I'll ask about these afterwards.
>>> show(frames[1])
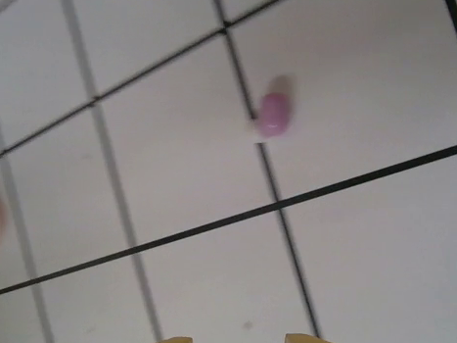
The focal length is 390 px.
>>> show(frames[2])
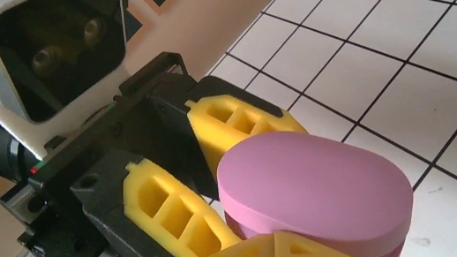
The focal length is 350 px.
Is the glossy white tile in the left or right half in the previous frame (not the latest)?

Right

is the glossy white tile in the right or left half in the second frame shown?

Right

